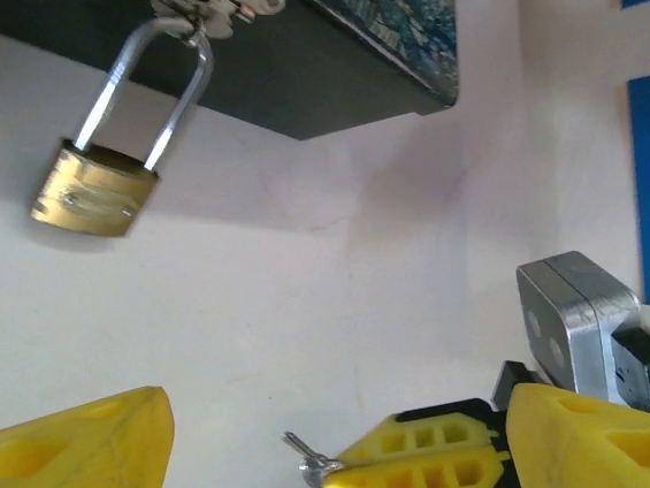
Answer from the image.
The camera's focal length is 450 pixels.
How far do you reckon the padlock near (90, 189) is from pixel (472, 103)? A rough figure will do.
It comes to 43 centimeters.
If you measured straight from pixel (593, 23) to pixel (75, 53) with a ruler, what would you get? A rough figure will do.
About 77 centimeters apart.
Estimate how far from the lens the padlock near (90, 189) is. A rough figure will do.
It's 13 centimeters away.
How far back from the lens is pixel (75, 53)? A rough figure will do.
About 15 centimeters from the camera.
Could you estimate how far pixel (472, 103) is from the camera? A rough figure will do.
Estimated at 47 centimeters.
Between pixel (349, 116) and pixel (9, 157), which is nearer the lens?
Should be pixel (9, 157).
